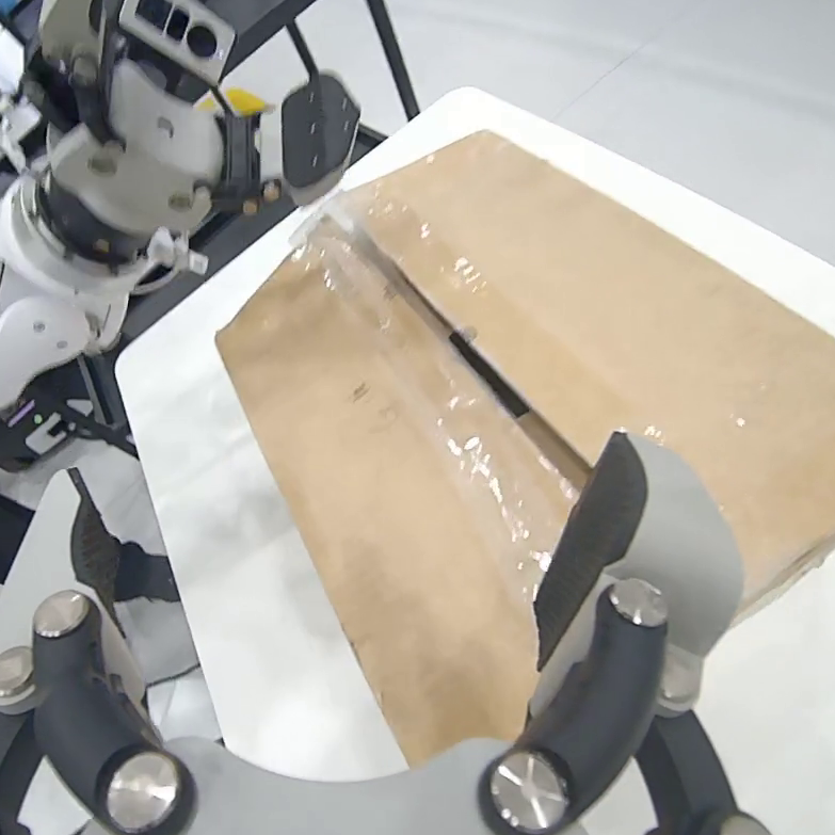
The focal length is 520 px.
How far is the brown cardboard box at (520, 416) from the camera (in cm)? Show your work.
Physical size ~ 24.3 cm
Edge pixels: (301, 536), (756, 289)
Size in the image = sqrt((756 - 301)**2 + (536 - 289)**2) = 518 px
Distance = focal length * physical size / size in the image = 520 * 24.3 / 518 = 24.4 cm
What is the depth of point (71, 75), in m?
0.190
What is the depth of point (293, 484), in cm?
27.8
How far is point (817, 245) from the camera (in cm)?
93.5
